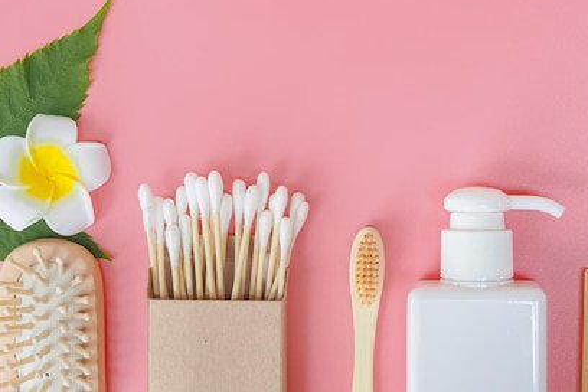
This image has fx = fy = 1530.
What's the range from the camera to the pump nozzle at (483,234), in inches? Digits only.
=> 24.5
How far do you reckon the yellow flower center at (48,173) is from the pump nozzle at (483,234), in inches? Digits only.
=> 7.4
What's the distance from my viewpoint to the spot at (300,110), in inches? Digits only.
=> 25.7
Distance, the spot at (300,110) to the spot at (425,69), in inches? Digits only.
=> 2.2
Give me the direct distance from the spot at (97,169) to the spot at (420,77). I need it in inches. Digits only.
=> 5.6
How far back from the lens is the yellow flower center at (48,173), in inches? Digits only.
=> 25.5
Camera-to-spot at (420,77) range, in inches? Digits only.
=> 25.7
Can you tell how far the spot at (425,69) is from the camera, in inches? Digits only.
=> 25.7
